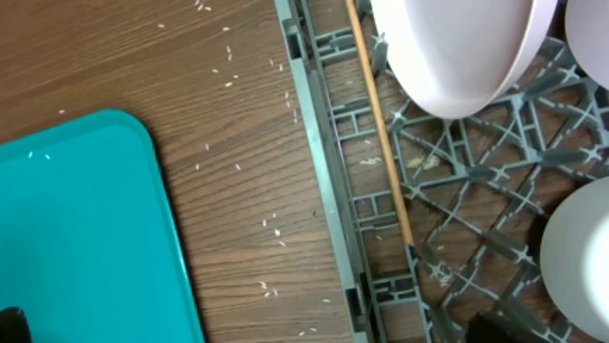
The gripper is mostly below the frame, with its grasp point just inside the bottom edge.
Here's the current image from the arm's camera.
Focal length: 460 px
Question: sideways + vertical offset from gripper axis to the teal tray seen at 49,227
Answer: 21.2 cm left, 18.7 cm down.

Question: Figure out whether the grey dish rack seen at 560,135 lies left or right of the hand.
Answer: Right.

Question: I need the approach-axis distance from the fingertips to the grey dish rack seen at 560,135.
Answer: 25.7 cm.

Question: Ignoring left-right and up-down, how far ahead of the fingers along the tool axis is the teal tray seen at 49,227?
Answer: 33.8 cm.

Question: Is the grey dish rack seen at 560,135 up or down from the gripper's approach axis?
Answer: Down.

